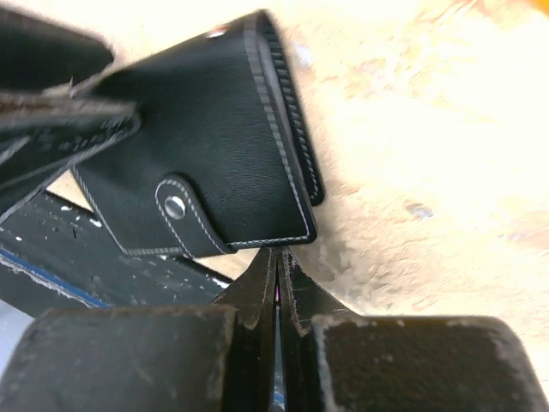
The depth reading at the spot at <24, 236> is 0.21 m.
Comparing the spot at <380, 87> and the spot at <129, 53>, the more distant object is the spot at <129, 53>.
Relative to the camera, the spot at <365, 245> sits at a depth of 0.14 m.
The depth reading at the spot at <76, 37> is 0.11 m.
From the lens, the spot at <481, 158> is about 0.11 m away.
